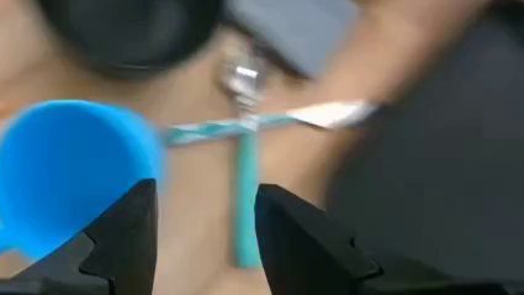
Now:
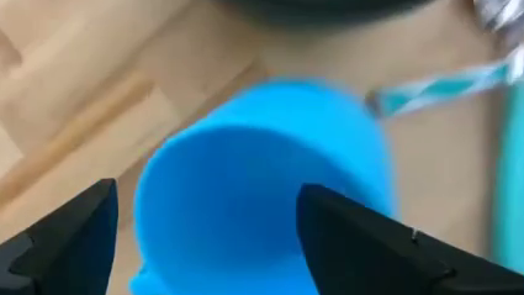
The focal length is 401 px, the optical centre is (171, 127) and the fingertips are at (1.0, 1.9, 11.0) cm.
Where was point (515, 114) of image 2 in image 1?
[246, 149]
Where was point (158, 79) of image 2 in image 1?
[11, 109]
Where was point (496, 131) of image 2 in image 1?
[238, 161]
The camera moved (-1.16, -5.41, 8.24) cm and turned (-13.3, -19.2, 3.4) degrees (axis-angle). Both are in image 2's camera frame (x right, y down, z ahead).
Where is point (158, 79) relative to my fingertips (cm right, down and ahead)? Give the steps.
Match in image 1: (11, 109)
Lens distortion: small
Without the rotation = (11, 109) rotated by (13.3, 19.2, -3.4) degrees = (147, 22)
Parallax in y = 22 - 79 = -57 px
Pixels from centre = 22 - 127 = -105 px
Depth = (focal length * move down - pixels from centre * move ahead) / parallax = (401 * (-5.41) - (-105) * 8.24) / (-57) = (-2169.41 - (-865.2)) / (-57) = -1304.21 / (-57) = 22.9 cm
Right of the camera = (x - centre x) * depth / focal length = (158 - 171) * 22.9 / 401 = -0.7 cm
Down from the camera = (y - centre y) * depth / focal length = (79 - 127) * 22.9 / 401 = -2.7 cm
From the fingertips = (right, down, depth) - fingertips = (-0.7, -2.7, 22.9) - (1.0, 1.9, 11.0) = (-1.7, -4.6, 11.9) cm
Between the fingers? no
